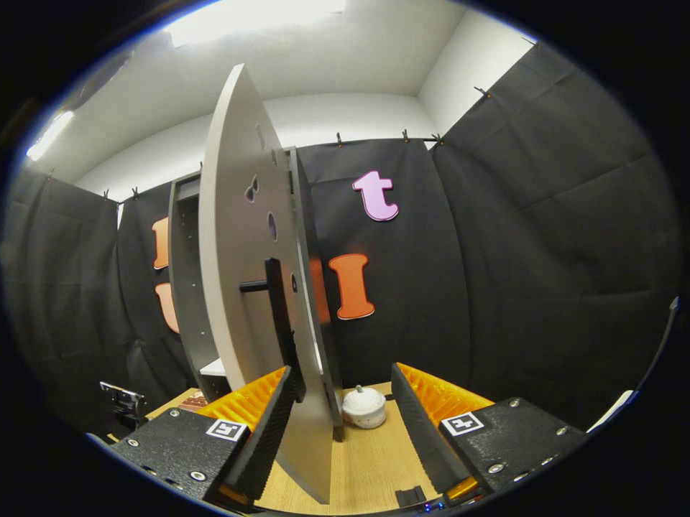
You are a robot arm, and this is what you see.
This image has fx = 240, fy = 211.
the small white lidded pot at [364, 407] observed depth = 540 millimeters
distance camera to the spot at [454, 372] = 882 millimeters
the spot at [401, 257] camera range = 966 millimeters
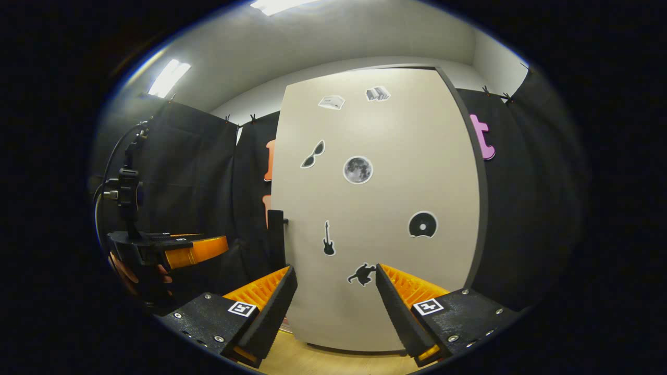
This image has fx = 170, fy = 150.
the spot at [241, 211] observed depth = 1030 millimeters
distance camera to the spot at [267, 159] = 1082 millimeters
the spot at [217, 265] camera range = 1026 millimeters
